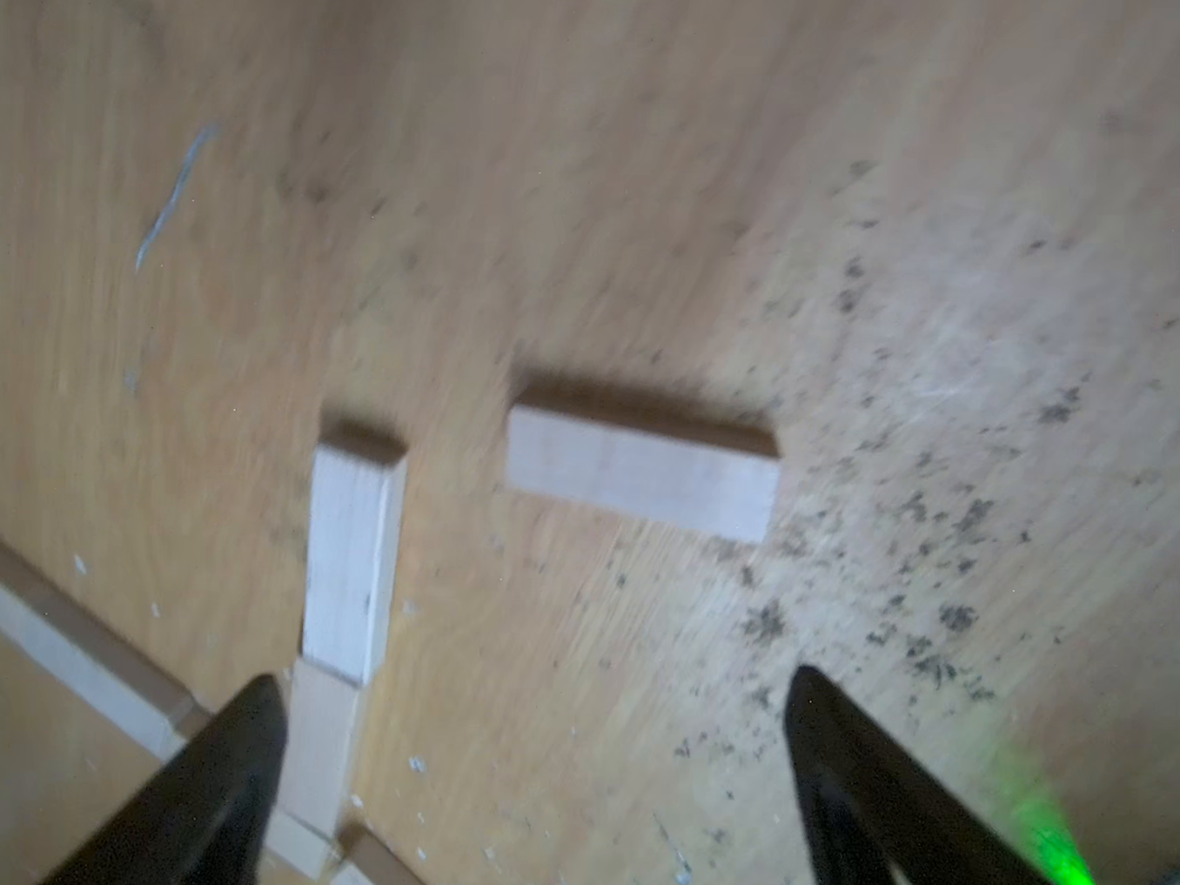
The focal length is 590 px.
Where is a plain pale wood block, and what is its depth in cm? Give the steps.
Location: (694, 486)
Edges: (508, 447), (774, 501)
Size in the image = √((774 − 508)² + (501 − 447)²) = 271 px
Physical size ≈ 7.1 cm
Distance from the camera = focal length × physical size / size in the image = 590 × 7.1 / 271 = 15.5 cm
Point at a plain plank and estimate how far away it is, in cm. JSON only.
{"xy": [323, 714], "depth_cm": 23.4}
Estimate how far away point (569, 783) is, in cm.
21.9
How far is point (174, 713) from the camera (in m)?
0.269
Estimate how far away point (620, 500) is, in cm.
16.2
